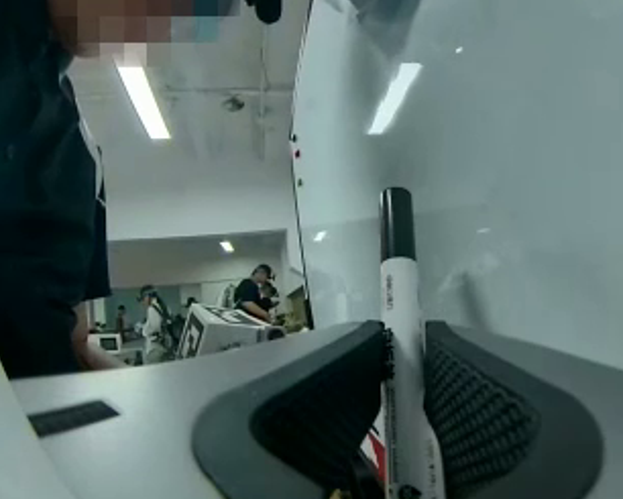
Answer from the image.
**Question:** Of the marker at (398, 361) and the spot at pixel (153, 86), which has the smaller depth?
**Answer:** marker at (398, 361)

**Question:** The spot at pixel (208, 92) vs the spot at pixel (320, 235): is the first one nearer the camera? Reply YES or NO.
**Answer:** NO

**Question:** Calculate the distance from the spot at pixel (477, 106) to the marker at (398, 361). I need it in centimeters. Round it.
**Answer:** 12

